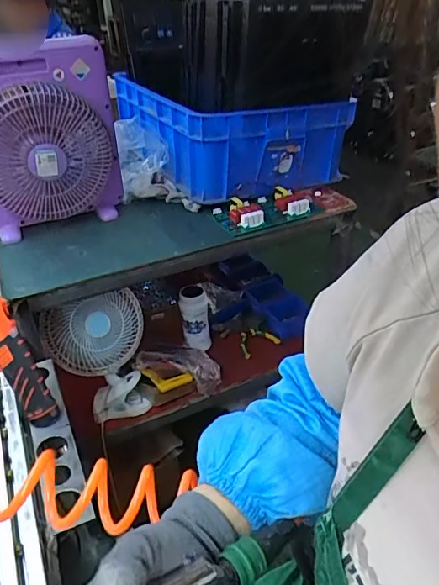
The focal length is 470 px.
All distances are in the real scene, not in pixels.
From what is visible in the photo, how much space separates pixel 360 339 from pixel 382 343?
0.016 metres

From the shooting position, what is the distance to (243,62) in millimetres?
931

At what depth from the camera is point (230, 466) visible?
36.1 centimetres

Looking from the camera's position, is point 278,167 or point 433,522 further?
point 278,167

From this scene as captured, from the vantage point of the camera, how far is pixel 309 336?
1.259ft

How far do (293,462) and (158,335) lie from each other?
107.8 cm

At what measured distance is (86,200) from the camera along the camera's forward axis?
97.8 cm

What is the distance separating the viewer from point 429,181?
1619mm

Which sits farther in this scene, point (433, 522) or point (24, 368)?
point (24, 368)

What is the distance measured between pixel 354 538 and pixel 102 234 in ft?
2.662

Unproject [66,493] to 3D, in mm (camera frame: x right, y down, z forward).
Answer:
(-182, 239, 555)

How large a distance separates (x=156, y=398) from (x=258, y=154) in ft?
1.967

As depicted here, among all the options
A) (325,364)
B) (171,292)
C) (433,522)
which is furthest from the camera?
(171,292)

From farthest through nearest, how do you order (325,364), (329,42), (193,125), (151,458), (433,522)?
(151,458), (329,42), (193,125), (325,364), (433,522)

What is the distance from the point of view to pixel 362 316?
0.282 m

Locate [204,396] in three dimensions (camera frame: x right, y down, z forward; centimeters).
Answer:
(-3.5, 24.8, 112.1)

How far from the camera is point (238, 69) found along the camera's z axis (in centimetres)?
93.9

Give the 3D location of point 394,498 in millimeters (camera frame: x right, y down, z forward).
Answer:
(90, 107, 242)

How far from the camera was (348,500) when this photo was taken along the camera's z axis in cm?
26.0

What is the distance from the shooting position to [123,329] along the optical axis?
1.013 m

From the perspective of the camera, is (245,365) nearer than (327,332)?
No

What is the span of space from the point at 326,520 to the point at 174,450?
97.3 cm

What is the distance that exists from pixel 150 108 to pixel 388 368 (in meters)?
1.065
